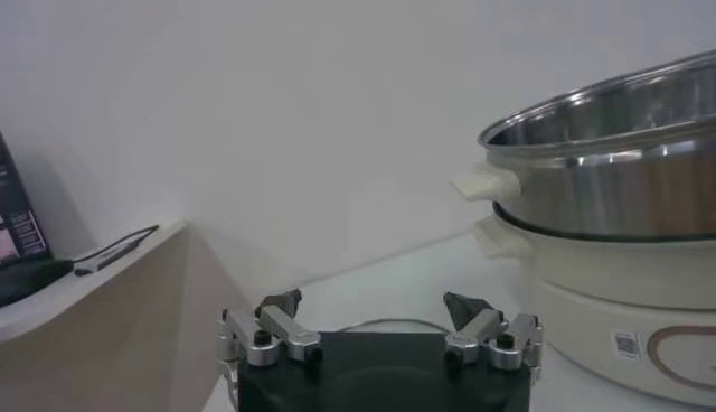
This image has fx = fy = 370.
Between the spot at pixel <160, 138> and the spot at pixel <616, 380>, what's closest to the camera?
1) the spot at pixel <616, 380> 2) the spot at pixel <160, 138>
1) the spot at pixel <616, 380>
quick q: the spot at pixel <375, 24> under 120 cm from the cam?
1) Yes 2) No
1) Yes
Is the spot at pixel <585, 258> more than 12 cm from where the picture was taken?
1) No 2) Yes
2) Yes
what depth is the spot at pixel <321, 136> at
1) 66 cm 2) 45 cm
1) 66 cm
The spot at pixel <170, 209> vs the spot at pixel <641, 365>: is the first one farther from the camera?
1) No 2) Yes
2) Yes
The spot at pixel <375, 24> is how far from the spot at pixel <321, 136>?
1) 21 cm 2) 34 cm 3) 55 cm 4) 89 cm
1) 21 cm
how far apart the spot at pixel <641, 365> and the spot at pixel <160, 138>
1) 40 cm 2) 75 cm
2) 75 cm
